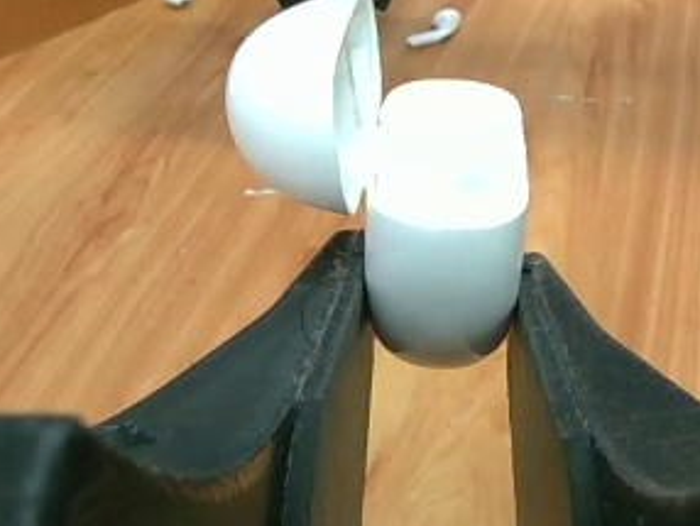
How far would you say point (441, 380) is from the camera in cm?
35.0

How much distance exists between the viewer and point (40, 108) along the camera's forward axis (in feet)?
1.722

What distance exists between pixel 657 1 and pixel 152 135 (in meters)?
0.274

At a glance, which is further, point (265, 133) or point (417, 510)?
point (417, 510)

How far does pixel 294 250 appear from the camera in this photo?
0.411 m

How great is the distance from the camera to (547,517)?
0.085m

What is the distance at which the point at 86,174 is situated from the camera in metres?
0.476

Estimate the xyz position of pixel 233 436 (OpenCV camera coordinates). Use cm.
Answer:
(-0.9, 1.3, 7.7)

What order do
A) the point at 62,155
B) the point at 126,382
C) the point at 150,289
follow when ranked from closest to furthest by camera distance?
the point at 126,382
the point at 150,289
the point at 62,155

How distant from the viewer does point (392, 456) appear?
33.3cm

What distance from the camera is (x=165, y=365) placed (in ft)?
1.253

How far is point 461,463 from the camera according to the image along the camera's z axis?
0.326m

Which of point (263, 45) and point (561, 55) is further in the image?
point (561, 55)

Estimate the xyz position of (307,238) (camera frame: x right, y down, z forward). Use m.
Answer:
(-0.018, -0.011, 0.416)

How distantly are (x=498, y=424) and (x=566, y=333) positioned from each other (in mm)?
237

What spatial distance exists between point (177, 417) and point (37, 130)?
0.461m

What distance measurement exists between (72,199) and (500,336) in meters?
0.376

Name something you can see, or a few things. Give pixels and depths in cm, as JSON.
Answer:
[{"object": "white charging case", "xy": [446, 206], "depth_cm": 11.2}]
